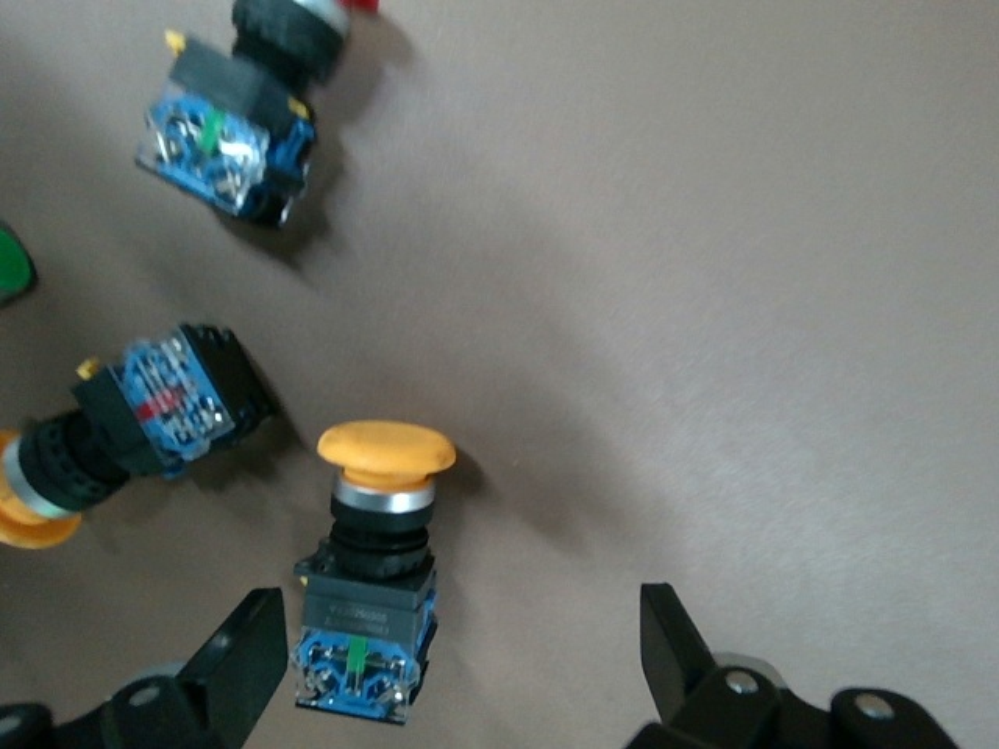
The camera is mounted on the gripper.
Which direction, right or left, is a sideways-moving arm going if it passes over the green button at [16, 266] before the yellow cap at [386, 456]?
right
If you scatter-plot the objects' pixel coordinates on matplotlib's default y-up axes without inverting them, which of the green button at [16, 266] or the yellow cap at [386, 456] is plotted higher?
the yellow cap
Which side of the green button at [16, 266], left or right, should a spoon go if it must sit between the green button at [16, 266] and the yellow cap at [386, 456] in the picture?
right
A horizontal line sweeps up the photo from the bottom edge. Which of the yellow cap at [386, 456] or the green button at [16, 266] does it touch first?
the yellow cap
